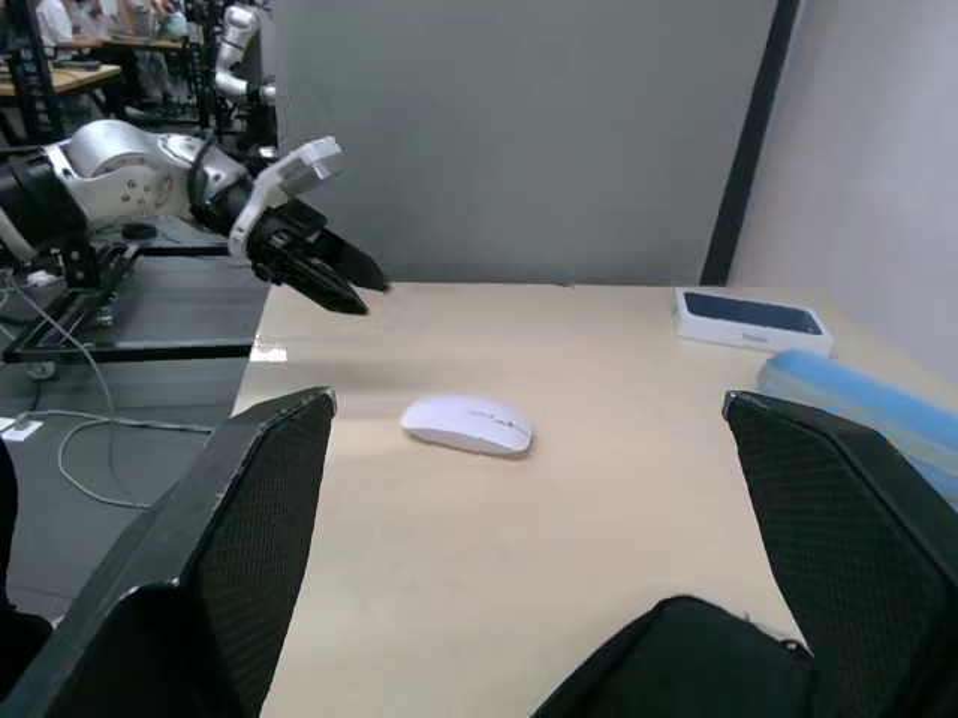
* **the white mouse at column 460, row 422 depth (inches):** 18.8
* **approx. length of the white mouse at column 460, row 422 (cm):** 10.5
